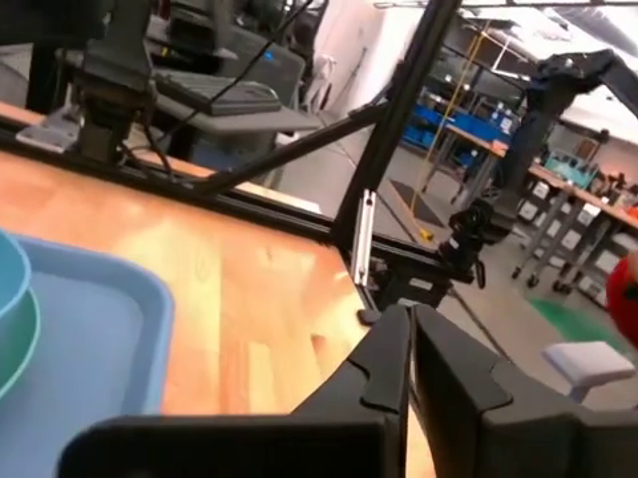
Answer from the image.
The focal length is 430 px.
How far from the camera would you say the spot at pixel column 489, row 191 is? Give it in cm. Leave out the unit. 76.4
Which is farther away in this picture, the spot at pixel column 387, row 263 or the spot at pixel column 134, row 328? spot at pixel column 387, row 263
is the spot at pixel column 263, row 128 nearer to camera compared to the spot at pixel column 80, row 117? No.
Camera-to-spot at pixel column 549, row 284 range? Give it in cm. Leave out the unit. 465.5
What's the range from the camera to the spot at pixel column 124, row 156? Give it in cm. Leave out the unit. 64.0
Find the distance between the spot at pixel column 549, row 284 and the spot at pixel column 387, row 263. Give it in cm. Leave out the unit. 465.0
